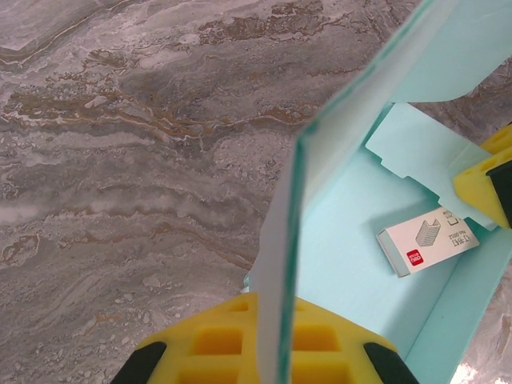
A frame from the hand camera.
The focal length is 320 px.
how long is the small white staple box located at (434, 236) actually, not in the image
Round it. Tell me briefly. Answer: Looks like 6 centimetres.
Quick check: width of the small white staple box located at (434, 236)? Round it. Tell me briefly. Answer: Somewhere near 3 centimetres.
